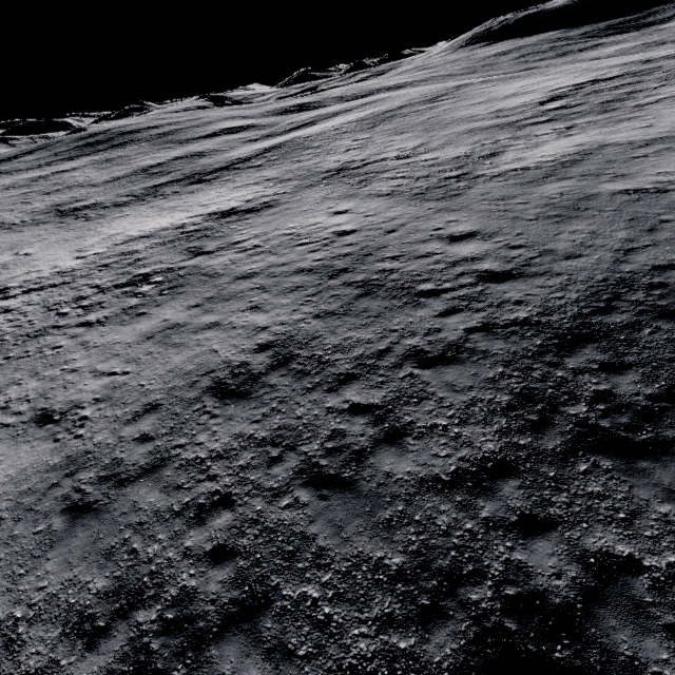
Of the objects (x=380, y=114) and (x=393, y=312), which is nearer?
(x=393, y=312)

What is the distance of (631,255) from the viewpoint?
9.95m

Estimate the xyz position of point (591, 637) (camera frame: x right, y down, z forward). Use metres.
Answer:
(3.61, 4.28, 4.81)

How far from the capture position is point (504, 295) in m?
10.1

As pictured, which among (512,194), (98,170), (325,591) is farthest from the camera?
(98,170)

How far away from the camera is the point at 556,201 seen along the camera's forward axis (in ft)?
43.5

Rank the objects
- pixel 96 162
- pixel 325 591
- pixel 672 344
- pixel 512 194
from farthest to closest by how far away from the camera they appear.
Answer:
pixel 96 162 → pixel 512 194 → pixel 672 344 → pixel 325 591

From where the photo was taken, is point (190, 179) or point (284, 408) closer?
point (284, 408)

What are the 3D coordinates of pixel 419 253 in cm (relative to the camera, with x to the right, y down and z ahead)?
(318, -326, 1313)

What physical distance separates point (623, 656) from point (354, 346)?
7.61 meters

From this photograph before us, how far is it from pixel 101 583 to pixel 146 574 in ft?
2.99

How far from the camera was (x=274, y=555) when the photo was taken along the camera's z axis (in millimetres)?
6402

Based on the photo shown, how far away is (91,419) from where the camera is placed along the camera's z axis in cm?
1009

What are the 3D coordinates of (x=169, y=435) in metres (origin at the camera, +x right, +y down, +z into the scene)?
(-4.51, 2.61, 9.04)

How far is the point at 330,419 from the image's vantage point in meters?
8.35

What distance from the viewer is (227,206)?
26.5 meters

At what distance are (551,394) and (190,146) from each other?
6831 cm

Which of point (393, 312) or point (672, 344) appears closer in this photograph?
point (672, 344)

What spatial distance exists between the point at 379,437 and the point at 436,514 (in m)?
1.95

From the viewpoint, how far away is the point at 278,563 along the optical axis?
6285 mm

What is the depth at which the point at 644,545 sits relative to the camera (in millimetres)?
5363

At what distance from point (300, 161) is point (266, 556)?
32.7 meters

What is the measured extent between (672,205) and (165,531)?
17418 mm
